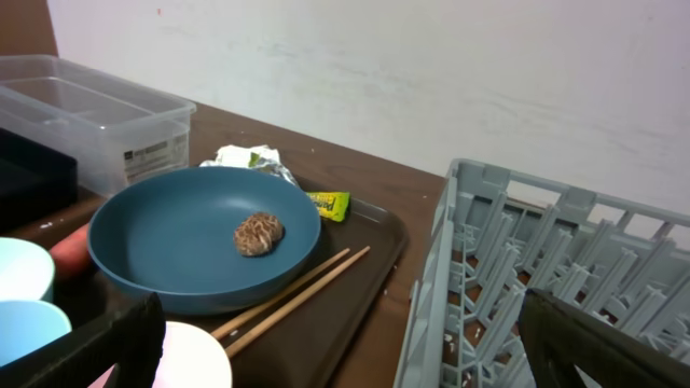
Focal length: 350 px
Question: Moving the dark-blue plate at (162, 246) horizontally to reach the yellow-green wrapper at (331, 203): right or left?
A. right
B. left
Answer: A

Question: Going by the photo, to move the dark-blue plate at (162, 246) to where the tray at (291, 359) is, would you go right or left?
A. right
B. left
Answer: A

Question: Assess: does a 0.62 metres forward motion of the gripper leave the fingertips short of the yellow-green wrapper at (331, 203)?
A. No
B. Yes
Answer: A

Question: For reaching the dark-blue plate at (162, 246), does the tray at (291, 359) go up or down in the picture?
A. up
B. down
Answer: A

Question: Which way, up or down in the image, would the tray at (291, 359) have to slide to end up at the yellow-green wrapper at (331, 203)?
A. up
B. down
Answer: A

Question: Look at the yellow-green wrapper at (331, 203). Is the tray at (291, 359) farther from the camera than that, or closer?
A. closer
B. farther
Answer: A

Question: Hey, if I nudge the gripper 0.3 metres forward, are the fingertips going to end up short of the dark-blue plate at (162, 246)?
A. No
B. Yes
Answer: A

